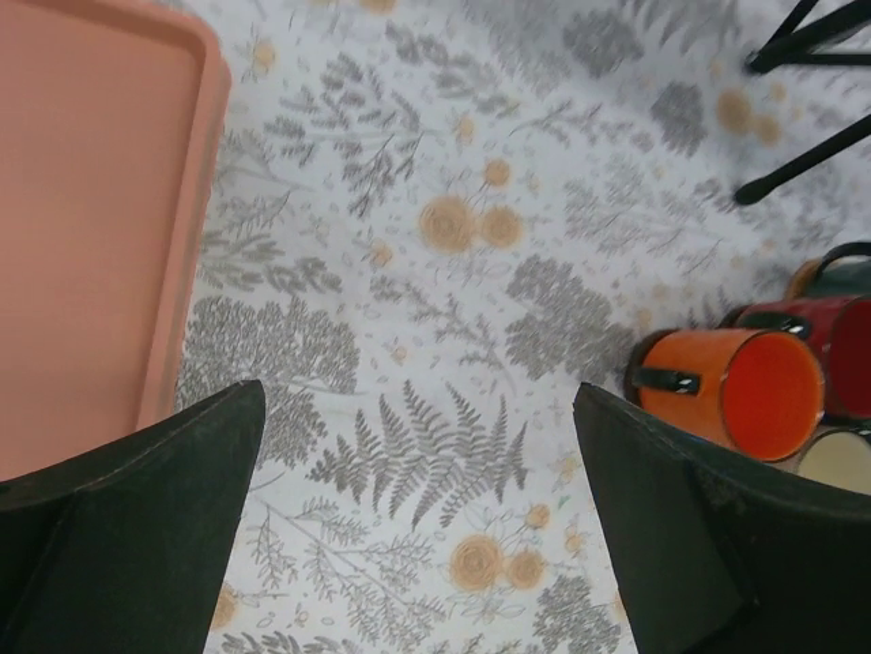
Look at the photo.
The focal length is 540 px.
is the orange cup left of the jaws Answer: No
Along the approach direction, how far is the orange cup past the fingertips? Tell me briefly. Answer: 14.5 cm more.
